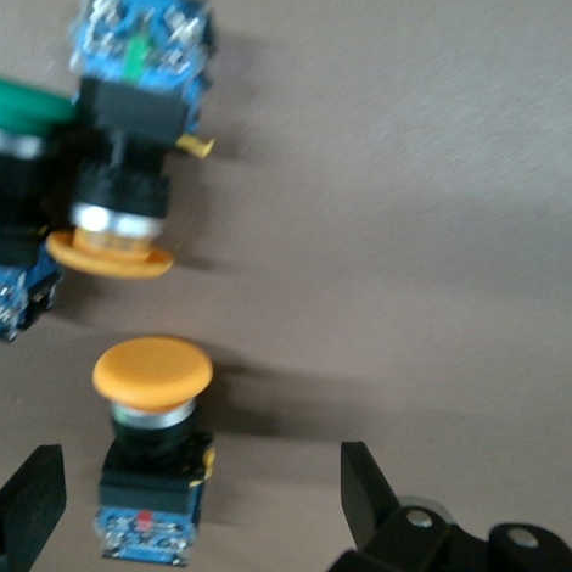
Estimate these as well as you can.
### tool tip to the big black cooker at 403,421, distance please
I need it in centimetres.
big black cooker not visible

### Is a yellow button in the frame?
yep

